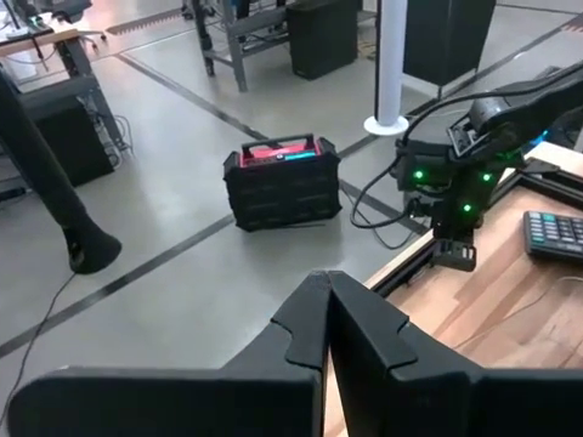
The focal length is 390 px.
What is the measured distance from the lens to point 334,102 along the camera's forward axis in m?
3.39

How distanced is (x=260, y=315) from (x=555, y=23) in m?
4.61

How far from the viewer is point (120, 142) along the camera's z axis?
10.150 feet

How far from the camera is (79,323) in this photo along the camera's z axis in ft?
6.18

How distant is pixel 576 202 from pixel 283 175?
137.2 cm

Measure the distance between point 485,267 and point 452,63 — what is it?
3.05 meters

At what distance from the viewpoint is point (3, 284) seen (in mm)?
2162

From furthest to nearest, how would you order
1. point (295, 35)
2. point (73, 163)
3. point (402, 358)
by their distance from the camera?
1. point (295, 35)
2. point (73, 163)
3. point (402, 358)

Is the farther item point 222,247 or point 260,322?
point 222,247

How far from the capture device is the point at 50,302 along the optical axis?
201.4cm

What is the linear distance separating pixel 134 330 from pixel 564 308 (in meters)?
1.72

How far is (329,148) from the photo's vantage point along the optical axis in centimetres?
194.2

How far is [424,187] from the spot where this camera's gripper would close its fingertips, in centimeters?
45.5

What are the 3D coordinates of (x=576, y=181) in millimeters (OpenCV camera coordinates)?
(556, -72, 755)

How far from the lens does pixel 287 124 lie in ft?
10.43

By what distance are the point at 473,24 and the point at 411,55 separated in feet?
1.67

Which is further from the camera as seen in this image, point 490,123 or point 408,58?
point 408,58

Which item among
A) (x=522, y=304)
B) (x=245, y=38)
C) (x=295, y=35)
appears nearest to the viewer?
(x=522, y=304)

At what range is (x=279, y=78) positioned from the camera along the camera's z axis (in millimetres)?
3939

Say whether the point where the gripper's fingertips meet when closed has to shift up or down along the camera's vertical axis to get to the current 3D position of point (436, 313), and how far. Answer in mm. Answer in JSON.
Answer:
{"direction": "down", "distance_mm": 124}

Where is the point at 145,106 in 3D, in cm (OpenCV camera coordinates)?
(-139.9, -107.4, 377.7)

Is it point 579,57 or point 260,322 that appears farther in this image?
point 579,57

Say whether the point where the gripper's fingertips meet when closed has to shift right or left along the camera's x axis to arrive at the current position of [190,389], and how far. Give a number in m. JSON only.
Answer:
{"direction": "left", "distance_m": 0.020}

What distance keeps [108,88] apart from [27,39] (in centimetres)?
187.8

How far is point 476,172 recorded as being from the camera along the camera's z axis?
495 millimetres

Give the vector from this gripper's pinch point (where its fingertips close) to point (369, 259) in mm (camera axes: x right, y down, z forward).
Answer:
(379, 183, 1847)

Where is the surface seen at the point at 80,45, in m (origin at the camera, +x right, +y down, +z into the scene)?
(-1.471, -1.208, 2.750)
